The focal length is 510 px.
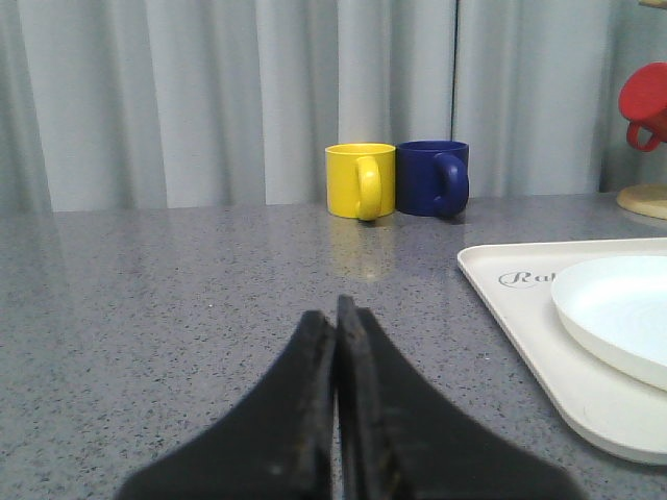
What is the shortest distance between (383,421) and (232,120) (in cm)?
67.8

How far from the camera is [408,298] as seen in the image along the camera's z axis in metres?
0.402

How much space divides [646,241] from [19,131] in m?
0.757

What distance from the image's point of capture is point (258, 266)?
481 millimetres

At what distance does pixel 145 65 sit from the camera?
0.667 meters

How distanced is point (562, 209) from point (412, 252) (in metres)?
0.244

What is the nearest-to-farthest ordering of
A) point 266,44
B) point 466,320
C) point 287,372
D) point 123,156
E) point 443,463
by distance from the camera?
1. point 443,463
2. point 287,372
3. point 466,320
4. point 266,44
5. point 123,156

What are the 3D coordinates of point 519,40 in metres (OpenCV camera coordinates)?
(0.238, -0.241, 0.664)

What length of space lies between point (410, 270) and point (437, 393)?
38.2 cm

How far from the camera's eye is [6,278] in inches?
18.88

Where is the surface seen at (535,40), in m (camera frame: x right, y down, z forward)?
(0.258, -0.240, 0.661)

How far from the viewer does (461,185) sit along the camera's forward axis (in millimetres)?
568

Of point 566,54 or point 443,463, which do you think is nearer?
point 443,463

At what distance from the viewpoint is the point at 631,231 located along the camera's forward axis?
21.21 inches

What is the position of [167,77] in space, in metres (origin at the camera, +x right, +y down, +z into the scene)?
(-0.216, -0.192, 0.663)

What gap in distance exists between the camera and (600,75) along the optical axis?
2.151 feet

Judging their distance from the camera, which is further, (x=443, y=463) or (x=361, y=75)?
(x=361, y=75)

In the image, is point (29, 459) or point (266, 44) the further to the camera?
point (266, 44)

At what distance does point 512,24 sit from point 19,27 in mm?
623

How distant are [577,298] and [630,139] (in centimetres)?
31.3

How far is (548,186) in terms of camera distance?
709mm

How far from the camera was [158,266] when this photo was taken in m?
0.492

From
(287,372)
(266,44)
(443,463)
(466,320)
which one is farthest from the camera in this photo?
(266,44)
